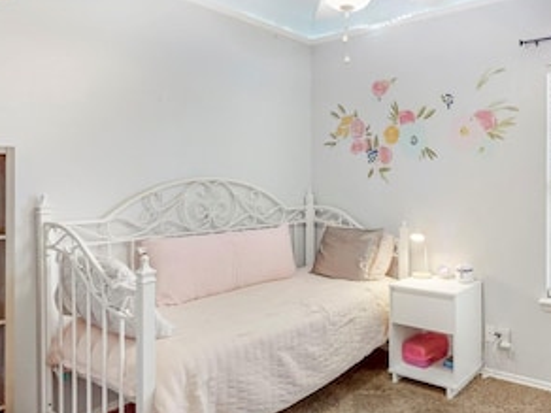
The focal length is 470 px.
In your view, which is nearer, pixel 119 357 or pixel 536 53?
pixel 119 357

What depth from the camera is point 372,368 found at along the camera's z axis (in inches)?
122

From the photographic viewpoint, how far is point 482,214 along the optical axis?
2829 millimetres

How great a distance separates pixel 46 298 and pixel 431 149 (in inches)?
92.4

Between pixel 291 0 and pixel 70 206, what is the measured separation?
199 cm

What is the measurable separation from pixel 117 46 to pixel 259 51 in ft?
3.40

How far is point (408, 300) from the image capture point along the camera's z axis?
9.07 ft

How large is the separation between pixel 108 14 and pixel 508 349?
9.94 feet

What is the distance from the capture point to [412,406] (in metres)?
2.52

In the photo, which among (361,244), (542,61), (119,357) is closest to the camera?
(119,357)

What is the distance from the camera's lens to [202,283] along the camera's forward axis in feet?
9.38

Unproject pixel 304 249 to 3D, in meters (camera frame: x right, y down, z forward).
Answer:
(0.28, 0.35, 3.83)

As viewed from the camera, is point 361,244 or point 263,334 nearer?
point 263,334

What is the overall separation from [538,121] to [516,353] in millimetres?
1431

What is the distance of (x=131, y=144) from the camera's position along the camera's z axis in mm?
2891

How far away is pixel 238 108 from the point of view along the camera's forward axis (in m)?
3.42

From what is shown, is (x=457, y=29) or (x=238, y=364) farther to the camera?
(x=457, y=29)

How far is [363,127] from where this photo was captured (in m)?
3.49

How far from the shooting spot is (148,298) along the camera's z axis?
185 centimetres

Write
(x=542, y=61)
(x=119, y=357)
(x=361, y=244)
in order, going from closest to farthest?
(x=119, y=357), (x=542, y=61), (x=361, y=244)

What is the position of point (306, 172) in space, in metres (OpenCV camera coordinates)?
(0.30, -0.28, 3.86)

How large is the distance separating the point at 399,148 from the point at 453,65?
0.67 metres

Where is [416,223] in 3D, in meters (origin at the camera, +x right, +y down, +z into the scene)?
(1.01, 0.12, 3.18)
